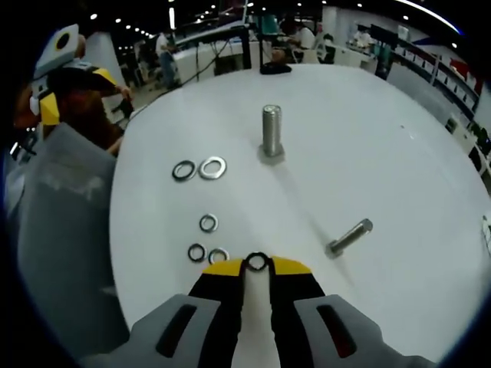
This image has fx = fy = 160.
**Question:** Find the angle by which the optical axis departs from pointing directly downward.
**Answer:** About 37 deg

